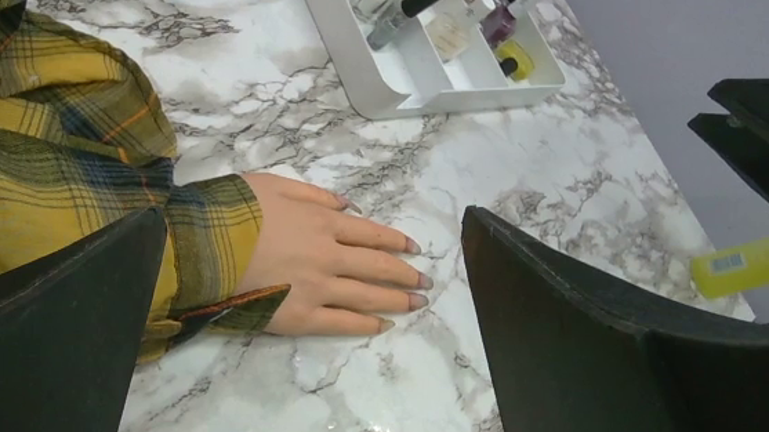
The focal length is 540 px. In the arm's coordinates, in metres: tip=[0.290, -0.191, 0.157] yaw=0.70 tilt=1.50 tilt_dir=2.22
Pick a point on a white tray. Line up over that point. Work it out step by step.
White tray: at (413, 73)
Where the gripper would land: (187, 317)
Error right in the image ≈ 0.167 m
Error up in the image ≈ 0.241 m
Image right, in the arm's axes = (cos(yaw), sin(yaw)) = (cos(0.70), sin(0.70)) = (0.765, 0.644)
Image up, in the arm's axes = (-sin(yaw), cos(yaw)) = (-0.644, 0.765)
Move = error right × image right + error up × image up = 0.167 × (0.765, 0.644) + 0.241 × (-0.644, 0.765) = (-0.027, 0.292) m
Target = tip + move = (0.290, -0.191) + (-0.027, 0.292) = (0.263, 0.101) m
Distance to move = √((-0.027)² + 0.292²) = 0.293 m
Lined up before moving (within 0.02 m)? 0.293 ≥ 0.02, so no
